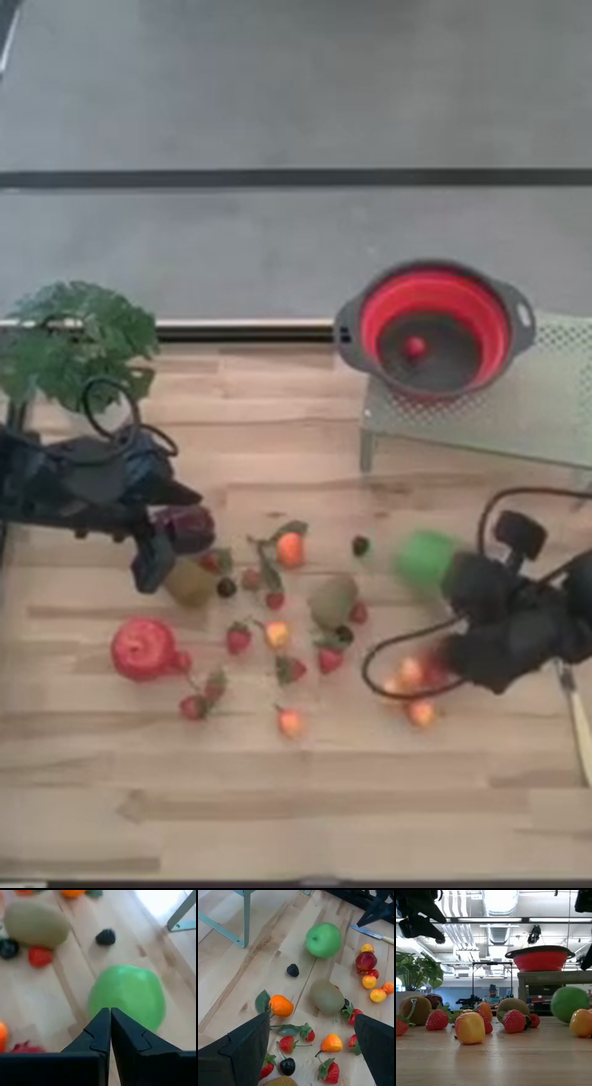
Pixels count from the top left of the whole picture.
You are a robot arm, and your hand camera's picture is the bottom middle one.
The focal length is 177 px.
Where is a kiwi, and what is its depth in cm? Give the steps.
Pixel: (327, 996)
Edges: (313, 982), (339, 1010)
Size in pixels = sqrt((339 - 313)^2 + (1010 - 982)^2) = 38 px
Physical size ≈ 7.1 cm
Depth = focal length * physical size / size in pixels = 177 * 7.1 / 38 = 33.1 cm
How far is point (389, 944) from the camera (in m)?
0.52
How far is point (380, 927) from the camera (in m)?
0.55
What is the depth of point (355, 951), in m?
0.46
